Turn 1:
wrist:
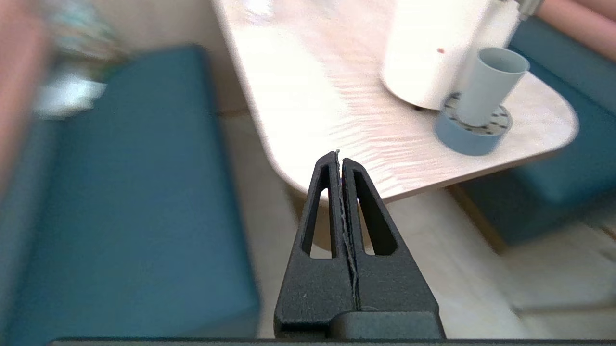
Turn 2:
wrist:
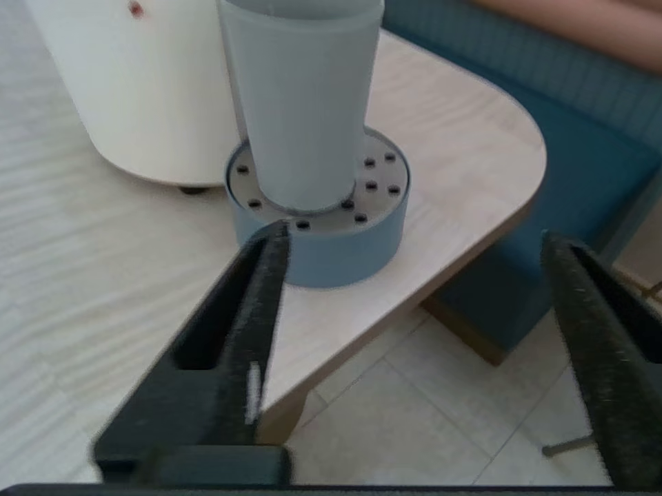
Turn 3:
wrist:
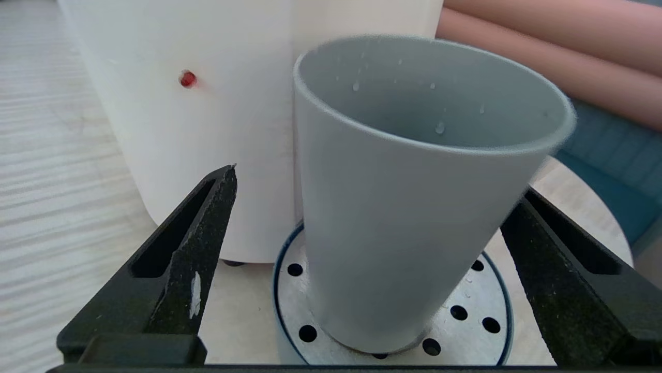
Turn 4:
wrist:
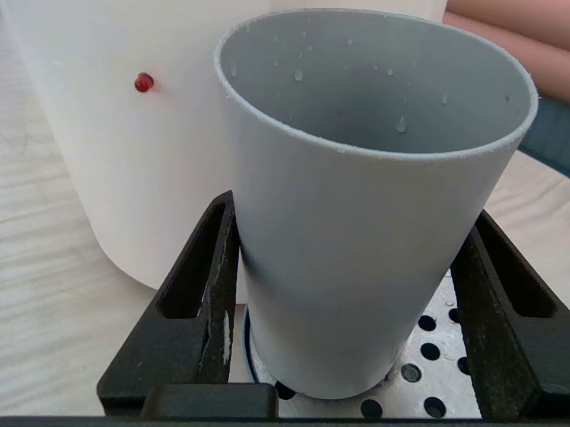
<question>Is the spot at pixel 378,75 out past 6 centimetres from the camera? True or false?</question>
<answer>true</answer>
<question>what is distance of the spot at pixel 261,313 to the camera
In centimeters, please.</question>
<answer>Approximately 12.3 centimetres.</answer>
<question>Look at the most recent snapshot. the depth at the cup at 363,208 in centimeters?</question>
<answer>It's 7.1 centimetres away.</answer>
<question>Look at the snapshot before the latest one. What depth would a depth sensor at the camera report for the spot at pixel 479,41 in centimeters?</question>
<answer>Somewhere near 96.5 centimetres.</answer>
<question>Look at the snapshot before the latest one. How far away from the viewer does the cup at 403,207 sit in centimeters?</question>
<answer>Maybe 7.9 centimetres.</answer>
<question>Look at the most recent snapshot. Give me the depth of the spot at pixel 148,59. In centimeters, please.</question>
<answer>Approximately 12.6 centimetres.</answer>
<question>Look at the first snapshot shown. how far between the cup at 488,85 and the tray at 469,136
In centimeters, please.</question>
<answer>It's about 9.6 centimetres.</answer>
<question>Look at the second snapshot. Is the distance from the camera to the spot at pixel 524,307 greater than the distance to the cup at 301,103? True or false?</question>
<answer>true</answer>
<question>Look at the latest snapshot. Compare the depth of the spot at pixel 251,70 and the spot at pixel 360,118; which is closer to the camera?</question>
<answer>The spot at pixel 251,70 is the nearer one.</answer>
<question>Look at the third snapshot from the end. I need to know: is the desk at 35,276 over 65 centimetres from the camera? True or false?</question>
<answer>false</answer>
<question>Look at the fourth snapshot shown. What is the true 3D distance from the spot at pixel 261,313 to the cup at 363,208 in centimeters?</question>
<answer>Best guess: 6.5 centimetres.</answer>
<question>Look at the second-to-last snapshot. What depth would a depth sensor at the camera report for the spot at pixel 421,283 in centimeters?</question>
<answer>The camera is 10.2 centimetres from the spot at pixel 421,283.</answer>
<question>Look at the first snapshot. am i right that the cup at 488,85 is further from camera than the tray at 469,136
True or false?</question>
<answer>false</answer>
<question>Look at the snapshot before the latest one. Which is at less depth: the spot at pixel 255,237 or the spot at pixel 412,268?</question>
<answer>The closer one is the spot at pixel 412,268.</answer>
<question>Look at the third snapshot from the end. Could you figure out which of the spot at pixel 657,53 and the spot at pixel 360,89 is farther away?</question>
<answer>The spot at pixel 657,53 is deeper.</answer>
